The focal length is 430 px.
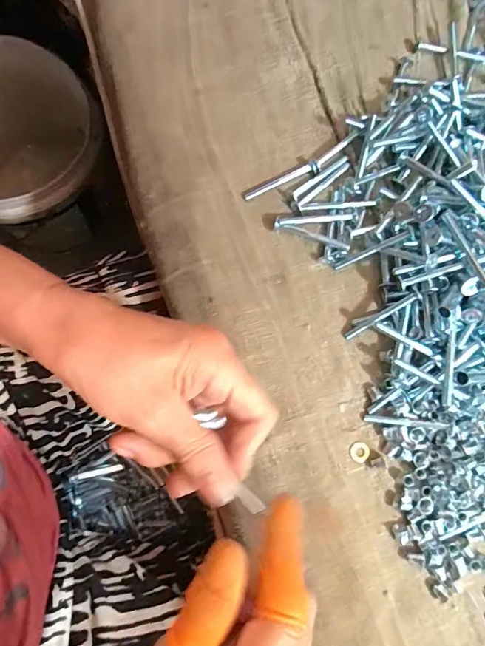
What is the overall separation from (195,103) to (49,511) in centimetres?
34.9

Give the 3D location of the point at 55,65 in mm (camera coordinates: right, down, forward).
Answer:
(-299, -411, 680)

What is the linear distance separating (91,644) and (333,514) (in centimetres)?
23.9

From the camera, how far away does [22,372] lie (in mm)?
352

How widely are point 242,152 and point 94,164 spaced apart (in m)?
0.345

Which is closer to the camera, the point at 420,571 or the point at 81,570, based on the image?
the point at 420,571

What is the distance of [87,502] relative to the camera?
0.456 meters

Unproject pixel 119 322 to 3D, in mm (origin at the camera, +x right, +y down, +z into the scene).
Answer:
(-60, 0, 208)

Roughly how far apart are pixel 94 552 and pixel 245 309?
0.296 meters

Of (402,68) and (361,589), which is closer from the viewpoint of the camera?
(361,589)

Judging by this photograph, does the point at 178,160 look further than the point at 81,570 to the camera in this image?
No

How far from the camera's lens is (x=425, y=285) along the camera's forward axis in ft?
0.918

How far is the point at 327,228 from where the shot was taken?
1.010 ft

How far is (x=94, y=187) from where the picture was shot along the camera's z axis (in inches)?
24.22

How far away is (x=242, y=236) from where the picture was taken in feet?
1.016

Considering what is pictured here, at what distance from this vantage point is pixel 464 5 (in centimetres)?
35.4

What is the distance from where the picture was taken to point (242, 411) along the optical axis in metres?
0.220

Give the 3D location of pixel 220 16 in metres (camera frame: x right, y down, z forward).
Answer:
(-0.017, -0.246, 0.341)

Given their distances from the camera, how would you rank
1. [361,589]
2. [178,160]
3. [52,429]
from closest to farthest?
[361,589] < [178,160] < [52,429]

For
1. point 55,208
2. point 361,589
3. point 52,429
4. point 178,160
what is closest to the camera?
point 361,589

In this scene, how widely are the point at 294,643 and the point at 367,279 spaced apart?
0.718ft

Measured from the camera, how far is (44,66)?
67.4cm

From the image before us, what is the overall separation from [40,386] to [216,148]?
0.240 meters
